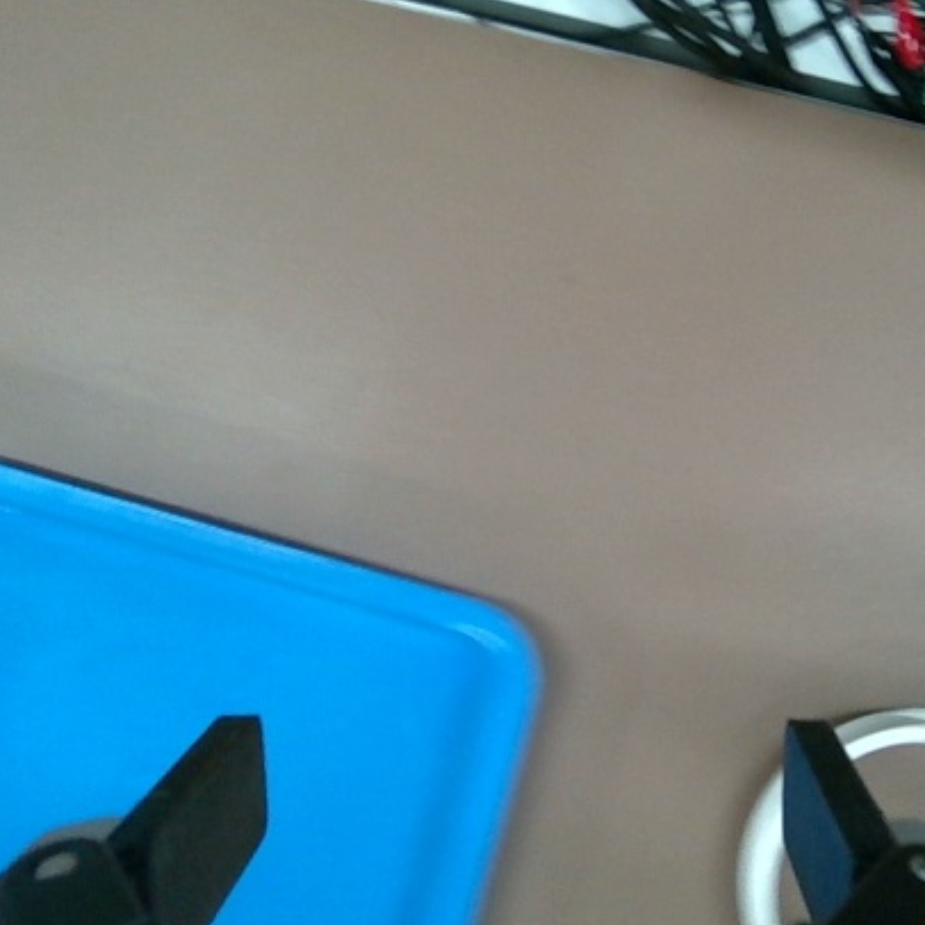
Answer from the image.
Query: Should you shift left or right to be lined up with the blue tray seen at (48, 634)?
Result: left
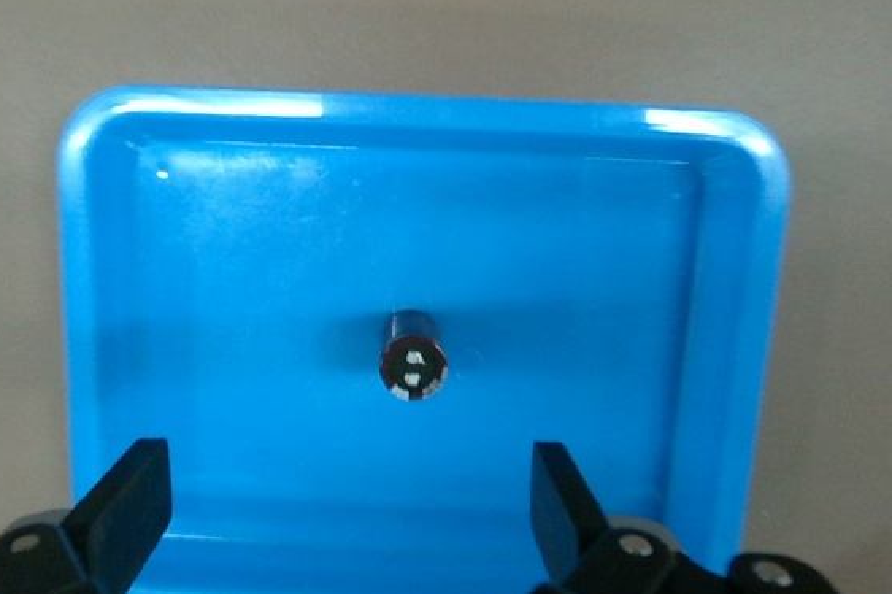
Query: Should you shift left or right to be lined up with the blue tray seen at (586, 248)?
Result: right
